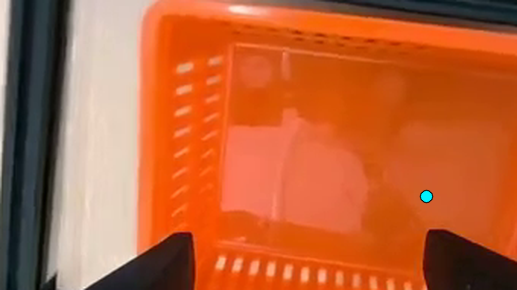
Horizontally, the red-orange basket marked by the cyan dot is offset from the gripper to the right.
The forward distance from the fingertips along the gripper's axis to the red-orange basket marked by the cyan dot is 106 mm.
